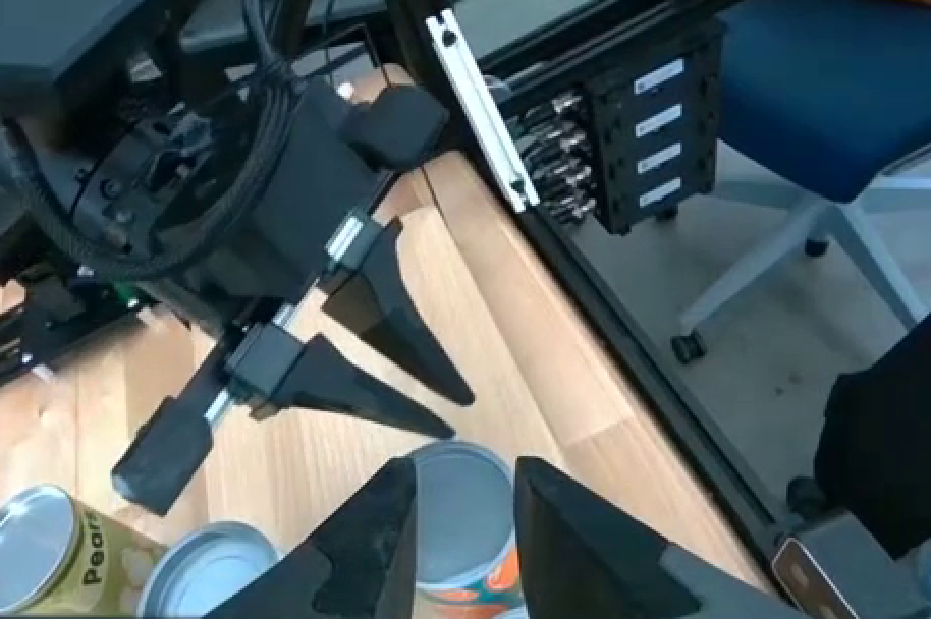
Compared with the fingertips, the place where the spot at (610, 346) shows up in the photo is higher.
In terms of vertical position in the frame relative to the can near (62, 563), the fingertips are further up.
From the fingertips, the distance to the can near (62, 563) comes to 0.296 metres.
